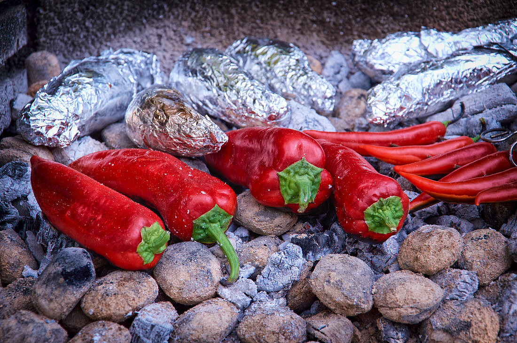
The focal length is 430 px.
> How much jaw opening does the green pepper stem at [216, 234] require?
30 millimetres.
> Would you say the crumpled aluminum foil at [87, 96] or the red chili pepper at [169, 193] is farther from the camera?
The crumpled aluminum foil.
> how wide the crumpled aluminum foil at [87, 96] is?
67 millimetres.
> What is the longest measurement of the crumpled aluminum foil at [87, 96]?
147 millimetres.
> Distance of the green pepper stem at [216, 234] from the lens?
309 millimetres.
